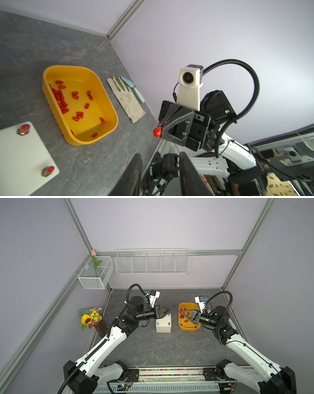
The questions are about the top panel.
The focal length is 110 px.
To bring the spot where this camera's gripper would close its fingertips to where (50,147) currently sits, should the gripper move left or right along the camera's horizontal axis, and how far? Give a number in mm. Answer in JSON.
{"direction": "left", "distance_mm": 286}

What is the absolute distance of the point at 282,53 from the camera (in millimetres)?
510

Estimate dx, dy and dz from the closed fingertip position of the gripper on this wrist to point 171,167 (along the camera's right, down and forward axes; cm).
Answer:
(4.9, 21.1, 33.9)

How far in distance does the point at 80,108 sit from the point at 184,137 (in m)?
0.384

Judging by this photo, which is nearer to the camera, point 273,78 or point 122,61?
point 273,78

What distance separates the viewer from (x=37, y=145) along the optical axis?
201 millimetres

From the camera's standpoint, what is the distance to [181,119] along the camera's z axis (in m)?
0.167

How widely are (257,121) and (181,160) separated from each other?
745 millimetres

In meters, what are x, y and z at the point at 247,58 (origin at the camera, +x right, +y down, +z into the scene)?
(0.449, -0.183, 0.556)

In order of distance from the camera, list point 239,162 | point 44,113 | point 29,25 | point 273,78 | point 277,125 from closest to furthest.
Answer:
point 44,113 < point 239,162 < point 29,25 < point 273,78 < point 277,125

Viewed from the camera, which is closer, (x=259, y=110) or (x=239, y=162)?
(x=239, y=162)

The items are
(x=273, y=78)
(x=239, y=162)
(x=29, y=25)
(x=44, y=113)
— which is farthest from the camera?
(x=273, y=78)

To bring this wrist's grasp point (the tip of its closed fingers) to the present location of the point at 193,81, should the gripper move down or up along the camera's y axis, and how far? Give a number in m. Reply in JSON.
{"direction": "up", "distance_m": 0.074}

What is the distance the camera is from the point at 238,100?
24.12 inches

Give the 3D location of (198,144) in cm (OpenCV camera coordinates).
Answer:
(6.6, 7.3, 18.1)

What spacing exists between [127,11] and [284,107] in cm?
99.5

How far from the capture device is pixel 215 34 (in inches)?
22.79

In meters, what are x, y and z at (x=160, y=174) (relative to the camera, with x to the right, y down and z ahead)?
(0.008, 0.312, 0.469)

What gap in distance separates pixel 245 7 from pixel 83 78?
776 millimetres

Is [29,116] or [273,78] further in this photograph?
[273,78]

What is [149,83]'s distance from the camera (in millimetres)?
746

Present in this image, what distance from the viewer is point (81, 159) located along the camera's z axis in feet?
1.091

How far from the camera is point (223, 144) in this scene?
0.985ft

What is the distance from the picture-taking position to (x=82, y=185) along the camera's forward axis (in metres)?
0.309

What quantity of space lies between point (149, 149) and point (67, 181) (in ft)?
1.140

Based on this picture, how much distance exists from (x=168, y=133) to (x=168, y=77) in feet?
1.848

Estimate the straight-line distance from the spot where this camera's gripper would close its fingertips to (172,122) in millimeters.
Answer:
67
